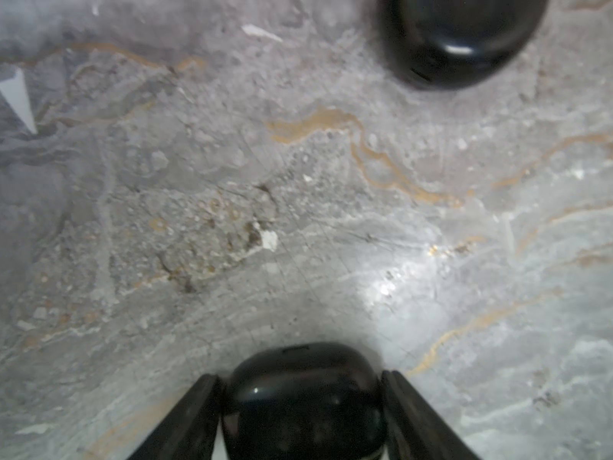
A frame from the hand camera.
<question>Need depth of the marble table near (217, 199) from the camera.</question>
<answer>8.8 cm</answer>
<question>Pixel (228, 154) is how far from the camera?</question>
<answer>8.7 cm</answer>
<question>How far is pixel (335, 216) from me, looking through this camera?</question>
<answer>9.1 cm</answer>
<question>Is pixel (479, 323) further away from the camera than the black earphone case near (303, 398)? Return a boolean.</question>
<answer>true</answer>
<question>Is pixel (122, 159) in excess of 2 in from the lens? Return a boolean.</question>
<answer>true</answer>
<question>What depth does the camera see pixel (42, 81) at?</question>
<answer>8.0 cm</answer>
